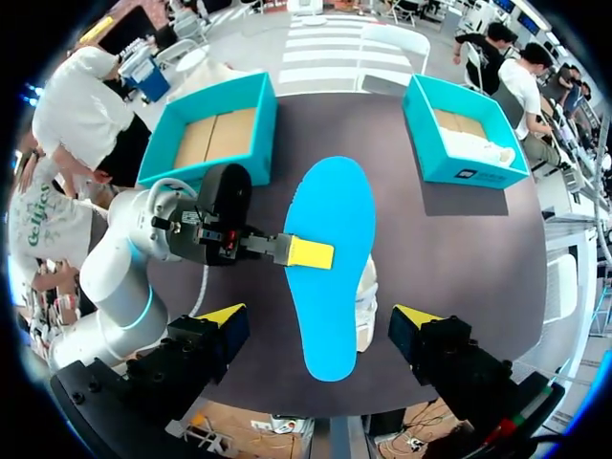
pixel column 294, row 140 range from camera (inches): 20
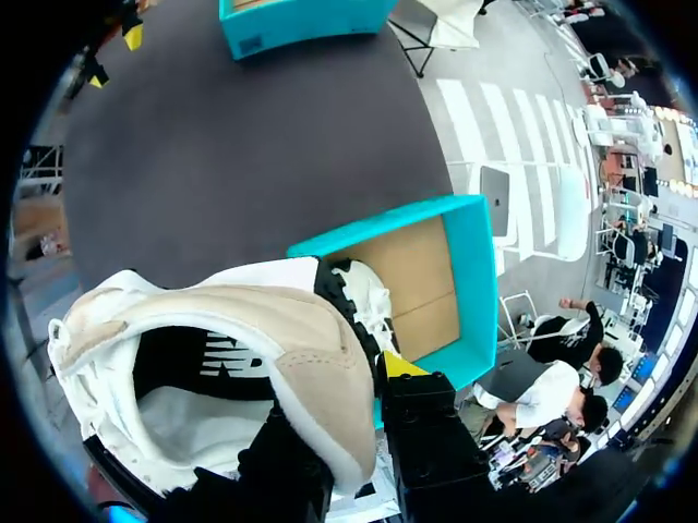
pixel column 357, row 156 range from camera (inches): 15
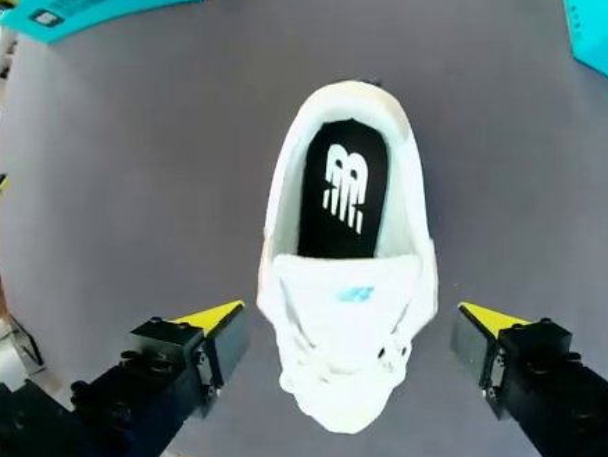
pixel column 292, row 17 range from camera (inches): 9
